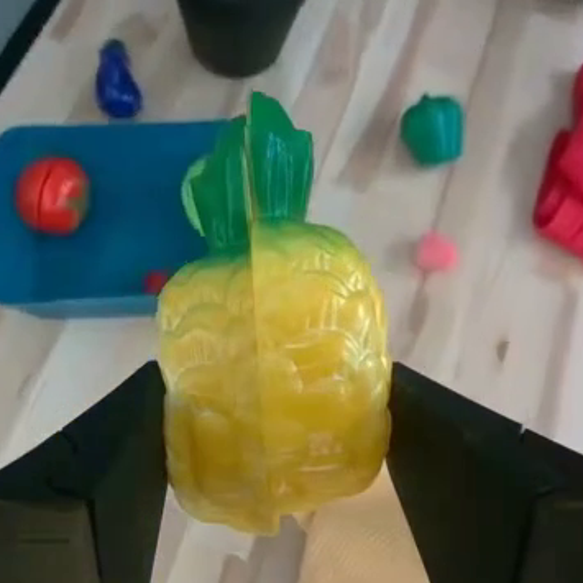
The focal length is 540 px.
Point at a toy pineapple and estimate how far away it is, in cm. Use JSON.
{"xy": [275, 358], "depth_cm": 8.6}
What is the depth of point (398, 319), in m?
0.400
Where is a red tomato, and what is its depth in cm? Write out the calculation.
Location: (55, 183)
Endpoints: (52, 158), (52, 232)
Apparent size = 232 - 158 = 74 px
True size ≈ 5.0 cm
Distance = focal length × true size / apparent size = 540 × 5.0 / 74 = 36.5 cm
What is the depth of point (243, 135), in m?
0.104
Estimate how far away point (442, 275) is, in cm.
41.2
